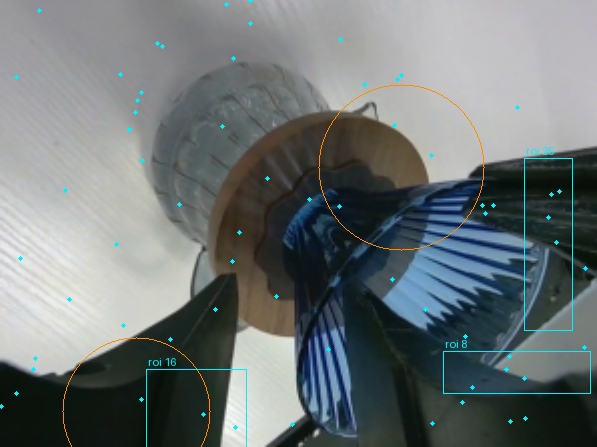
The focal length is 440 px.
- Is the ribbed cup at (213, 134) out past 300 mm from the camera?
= no
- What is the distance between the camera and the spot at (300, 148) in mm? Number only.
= 153
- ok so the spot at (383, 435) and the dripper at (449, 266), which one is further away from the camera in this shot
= dripper at (449, 266)
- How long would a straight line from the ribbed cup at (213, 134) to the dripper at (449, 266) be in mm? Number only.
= 121
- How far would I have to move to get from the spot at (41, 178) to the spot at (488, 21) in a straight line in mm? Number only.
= 289
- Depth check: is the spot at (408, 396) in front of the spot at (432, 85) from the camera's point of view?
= yes
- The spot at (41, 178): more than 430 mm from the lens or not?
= no
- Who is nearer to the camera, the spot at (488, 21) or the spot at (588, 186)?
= spot at (588, 186)
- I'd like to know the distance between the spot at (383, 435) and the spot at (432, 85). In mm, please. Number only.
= 259
